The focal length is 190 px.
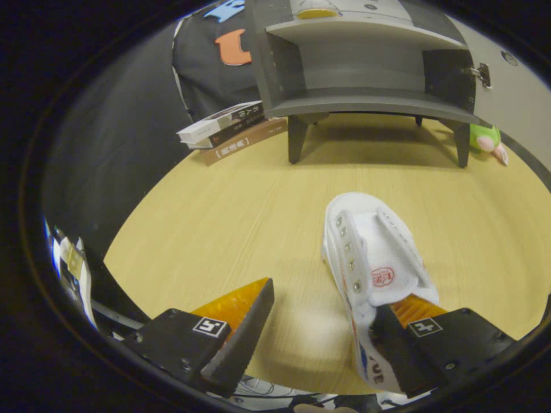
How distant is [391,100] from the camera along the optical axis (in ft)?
0.325

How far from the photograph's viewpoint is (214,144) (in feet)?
0.722

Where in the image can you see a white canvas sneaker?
[371, 258]

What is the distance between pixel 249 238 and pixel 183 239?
63mm

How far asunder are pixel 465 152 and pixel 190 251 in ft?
0.841

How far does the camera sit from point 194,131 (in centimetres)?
19.6

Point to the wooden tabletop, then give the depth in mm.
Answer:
(218, 229), 137 mm

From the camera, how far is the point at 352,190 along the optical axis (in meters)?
0.127

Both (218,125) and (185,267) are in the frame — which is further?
(218,125)

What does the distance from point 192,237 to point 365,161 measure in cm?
16.5

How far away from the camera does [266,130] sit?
241 mm

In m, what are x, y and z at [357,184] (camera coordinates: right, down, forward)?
(0.061, -0.020, 0.130)

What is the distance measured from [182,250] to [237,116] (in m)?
0.201

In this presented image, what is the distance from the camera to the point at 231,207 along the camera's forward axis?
0.152 metres

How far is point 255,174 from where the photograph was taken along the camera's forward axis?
7.13 inches

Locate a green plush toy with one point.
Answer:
(485, 140)

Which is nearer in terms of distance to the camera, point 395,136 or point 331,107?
point 331,107

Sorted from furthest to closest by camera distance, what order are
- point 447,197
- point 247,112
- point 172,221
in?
1. point 247,112
2. point 172,221
3. point 447,197

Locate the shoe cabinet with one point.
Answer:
(362,74)

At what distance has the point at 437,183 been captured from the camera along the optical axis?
0.353 feet

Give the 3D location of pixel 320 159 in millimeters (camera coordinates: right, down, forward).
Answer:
(41, -51, 169)
